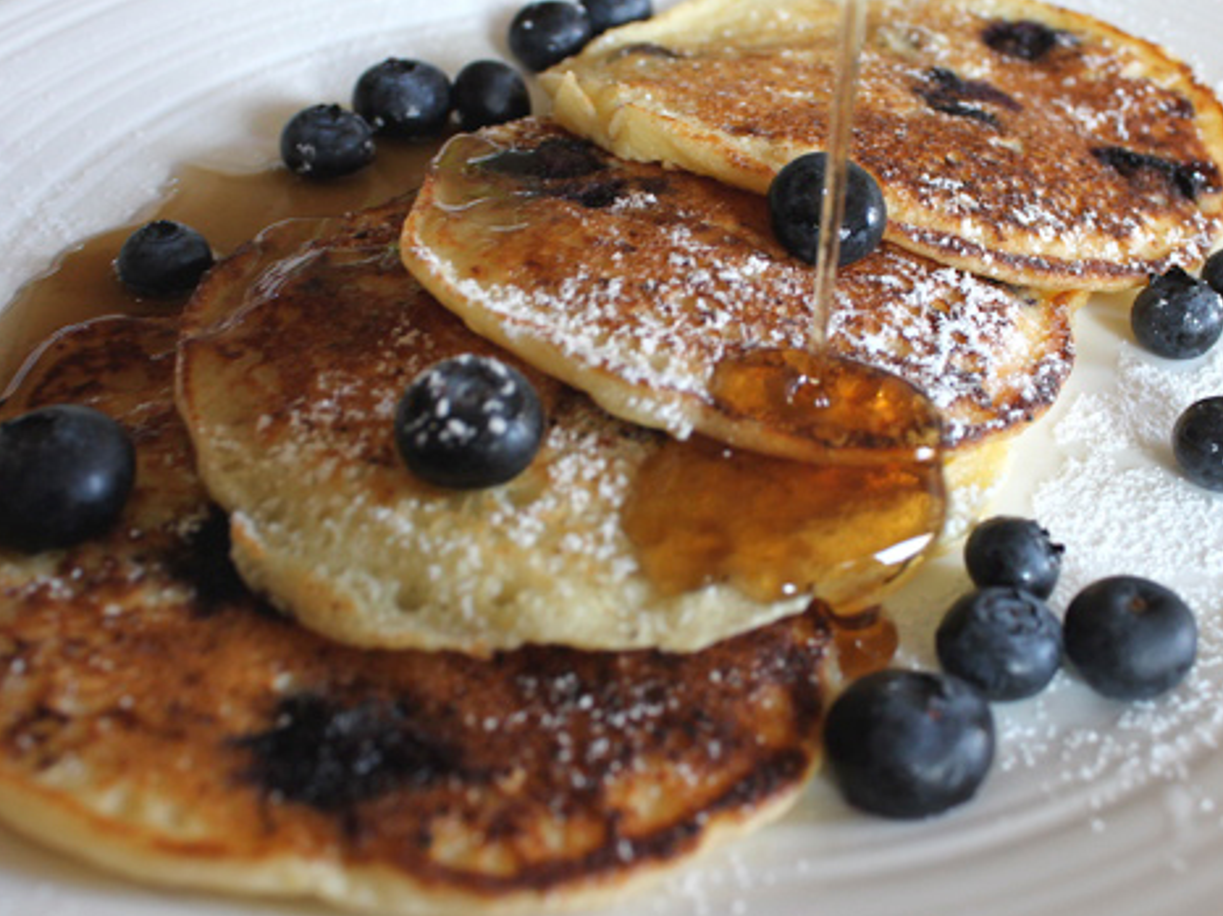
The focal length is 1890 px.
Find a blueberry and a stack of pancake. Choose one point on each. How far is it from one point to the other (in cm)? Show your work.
Blueberry: at (909, 744), depth ≈ 17.4 cm
Stack of pancake: at (547, 586), depth ≈ 18.0 cm
Difference across the image ≈ 3.6 cm
Depth difference = 18.0 - 17.4 = 0.6 cm
Straight-line distance = √(difference across the image² + depth difference²) = √(3.6² + 0.6²) = 3.6 cm
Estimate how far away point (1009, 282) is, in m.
0.22
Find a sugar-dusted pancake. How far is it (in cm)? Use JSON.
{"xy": [300, 712], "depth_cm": 17.3}
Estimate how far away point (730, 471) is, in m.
0.19
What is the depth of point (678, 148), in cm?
22.3
